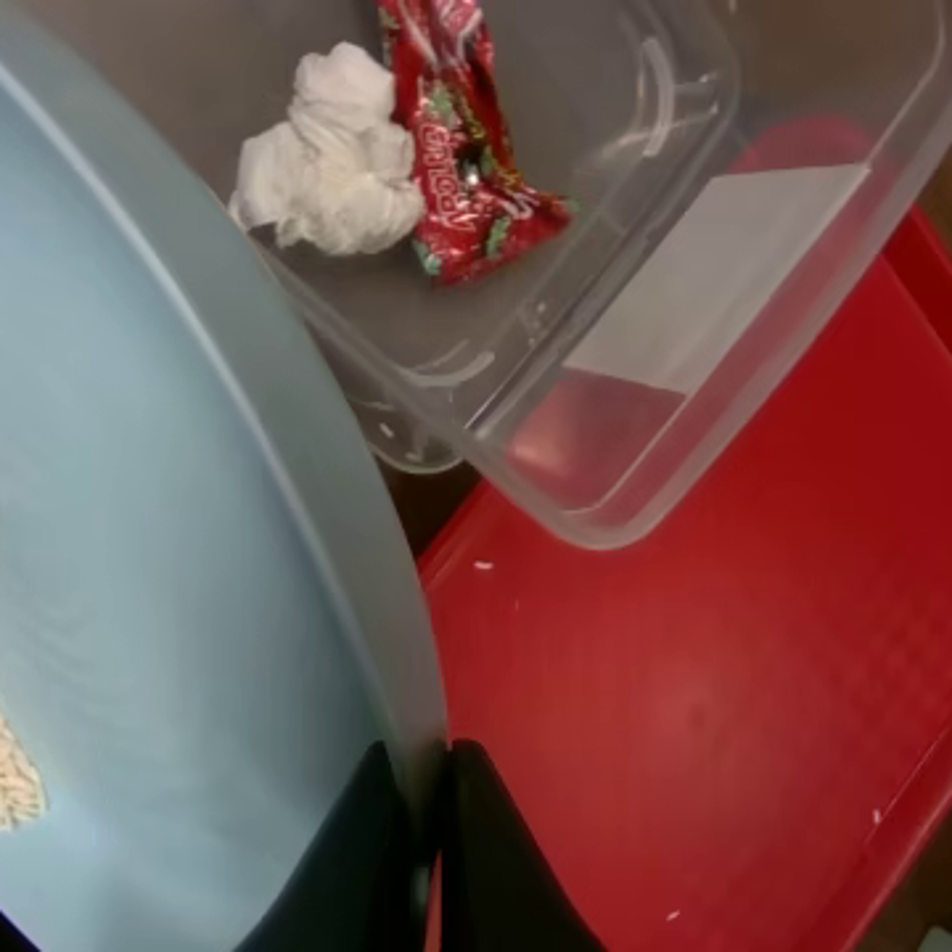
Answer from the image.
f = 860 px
Q: Suppose a robot must pull the white tissue, not push it, so it ends up further off-centre in the image. Which side of the white tissue should the gripper hold, right or left?
A: Left
Q: Rotate the picture 270 degrees clockwise. Does the white tissue end up below or above the red candy wrapper?
A: Below
